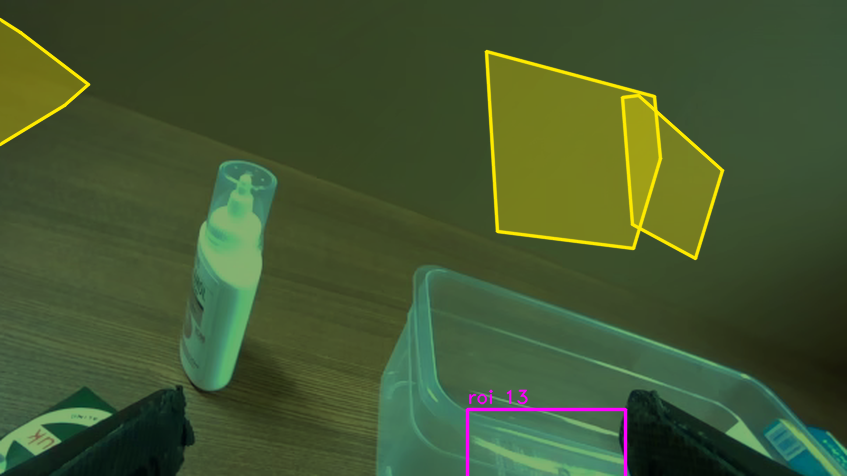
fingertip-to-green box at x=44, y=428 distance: 0.20 meters
